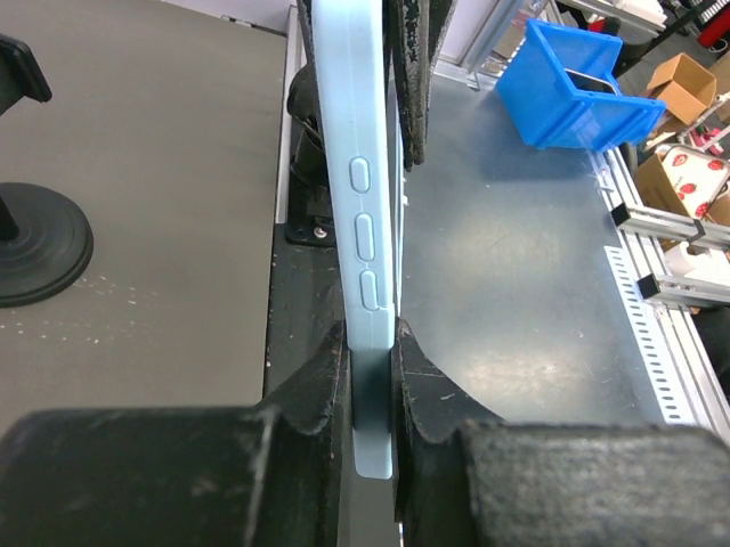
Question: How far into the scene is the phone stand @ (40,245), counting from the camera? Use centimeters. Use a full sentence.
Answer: The camera depth at the phone stand @ (40,245) is 35.8 cm.

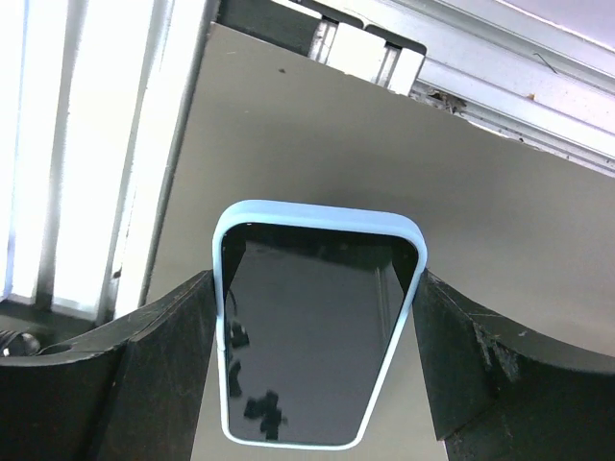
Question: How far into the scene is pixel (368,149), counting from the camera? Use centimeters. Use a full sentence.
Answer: The camera depth at pixel (368,149) is 16.1 cm.

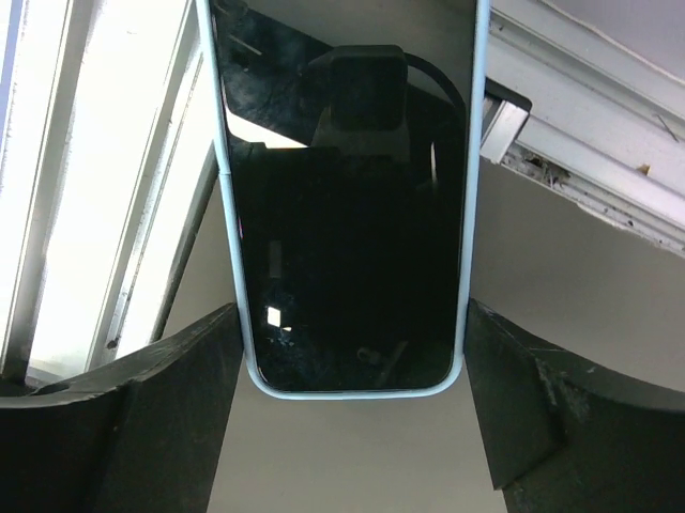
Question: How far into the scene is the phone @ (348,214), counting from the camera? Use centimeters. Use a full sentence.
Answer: The camera depth at the phone @ (348,214) is 12.4 cm.

